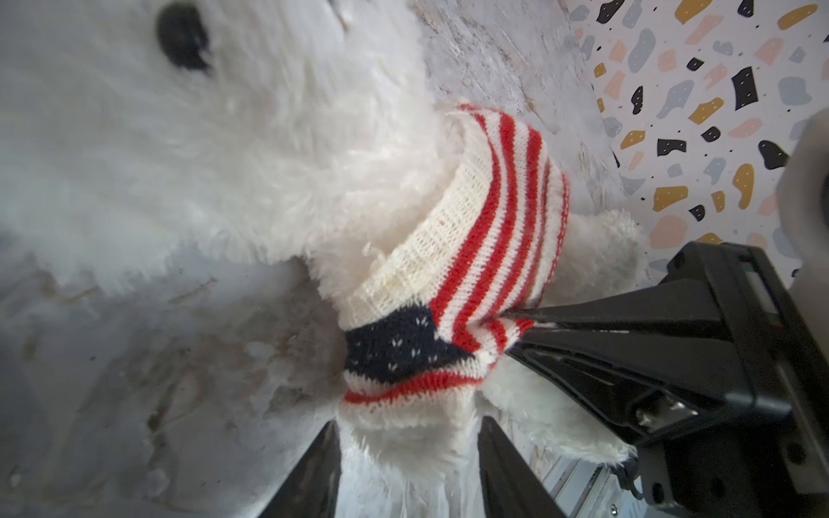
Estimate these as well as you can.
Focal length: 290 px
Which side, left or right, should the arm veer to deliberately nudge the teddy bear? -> left
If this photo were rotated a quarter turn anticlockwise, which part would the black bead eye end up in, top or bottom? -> bottom
